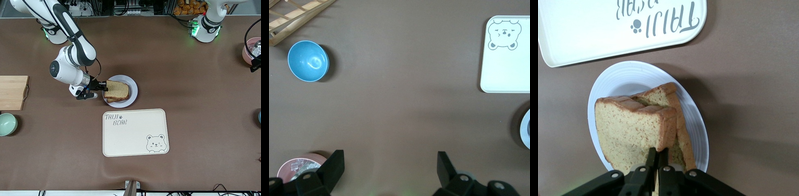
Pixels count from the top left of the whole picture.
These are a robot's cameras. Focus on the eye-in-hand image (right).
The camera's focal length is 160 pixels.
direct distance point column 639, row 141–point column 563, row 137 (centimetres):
35.9
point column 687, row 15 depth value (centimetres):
19.4
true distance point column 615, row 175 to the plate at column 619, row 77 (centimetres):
15.5
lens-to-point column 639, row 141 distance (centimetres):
16.7
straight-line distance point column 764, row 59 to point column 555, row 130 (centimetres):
51.4
